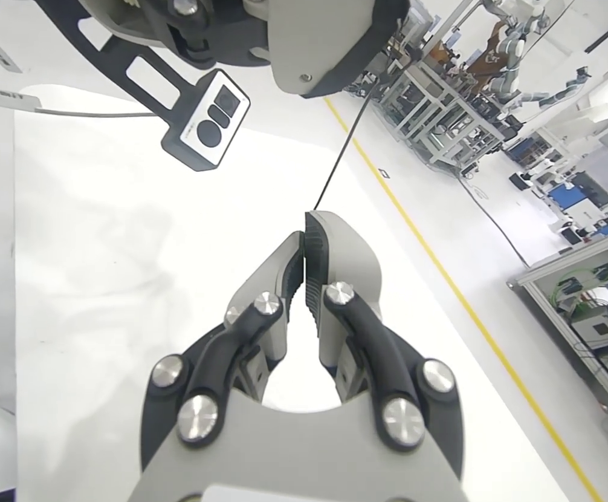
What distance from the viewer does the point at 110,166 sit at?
0.306m

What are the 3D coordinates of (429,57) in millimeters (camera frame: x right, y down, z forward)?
(1763, -2728, 3566)

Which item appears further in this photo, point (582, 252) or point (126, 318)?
point (582, 252)

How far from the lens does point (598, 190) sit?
4.786 metres

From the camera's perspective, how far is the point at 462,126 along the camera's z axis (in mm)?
3489

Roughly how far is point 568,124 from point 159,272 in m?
6.987

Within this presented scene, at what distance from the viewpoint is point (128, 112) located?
0.357m

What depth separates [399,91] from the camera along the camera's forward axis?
3.767 meters

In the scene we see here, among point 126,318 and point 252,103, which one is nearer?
point 126,318

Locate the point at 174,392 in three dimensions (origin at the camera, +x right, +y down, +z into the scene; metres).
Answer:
(-0.031, 0.034, 0.068)

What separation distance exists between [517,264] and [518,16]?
2932 mm

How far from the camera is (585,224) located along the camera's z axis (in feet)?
15.817

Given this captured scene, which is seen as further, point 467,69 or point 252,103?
point 467,69

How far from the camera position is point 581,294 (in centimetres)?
251.4

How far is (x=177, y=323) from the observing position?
26.6 cm

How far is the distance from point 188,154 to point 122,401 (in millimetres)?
194

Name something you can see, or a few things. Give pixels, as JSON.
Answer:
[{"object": "zip tie", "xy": [347, 143]}]

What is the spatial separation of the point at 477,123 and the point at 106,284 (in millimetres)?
4150
